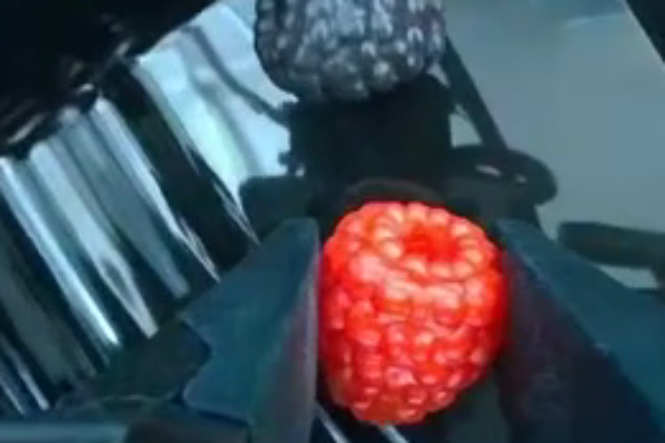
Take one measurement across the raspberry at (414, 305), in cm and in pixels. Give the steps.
Actual size: about 2.7 cm
Opposite edges: (414, 202), (414, 423)
Apparent size = 423 - 202 = 221 px
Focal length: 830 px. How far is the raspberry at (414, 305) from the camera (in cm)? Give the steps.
Depth = focal length * actual size / apparent size = 830 * 2.7 / 221 = 10.1 cm
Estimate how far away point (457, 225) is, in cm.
10.3
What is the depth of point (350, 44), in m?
0.12
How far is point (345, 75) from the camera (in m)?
0.12
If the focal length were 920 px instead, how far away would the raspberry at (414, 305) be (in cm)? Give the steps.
Depth = focal length * actual size / apparent size = 920 * 2.7 / 221 = 11.2 cm
